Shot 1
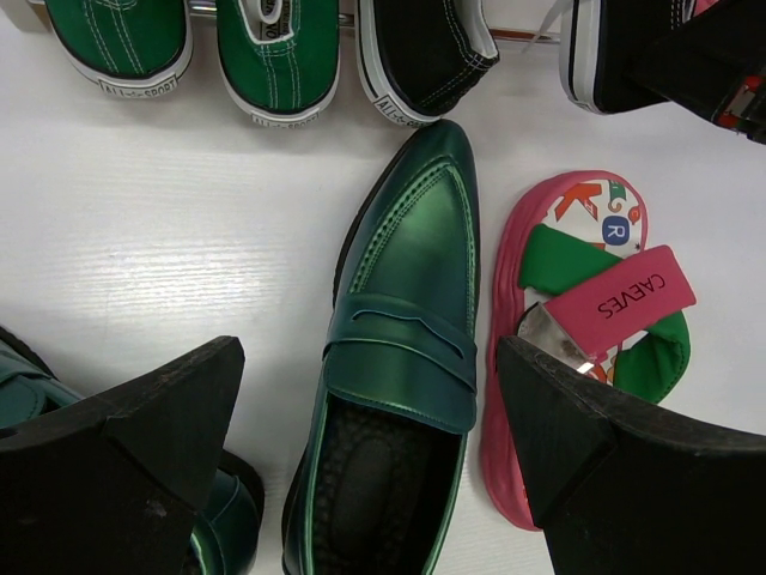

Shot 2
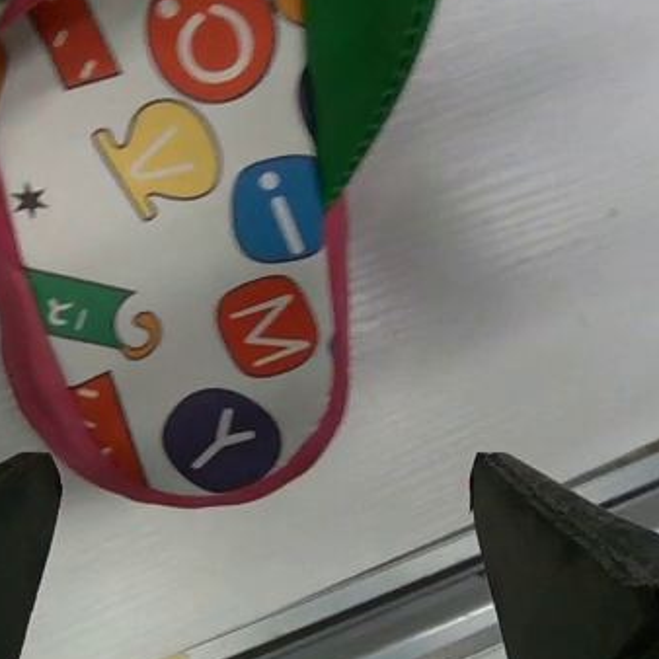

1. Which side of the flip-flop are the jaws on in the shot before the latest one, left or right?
left
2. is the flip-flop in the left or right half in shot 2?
left
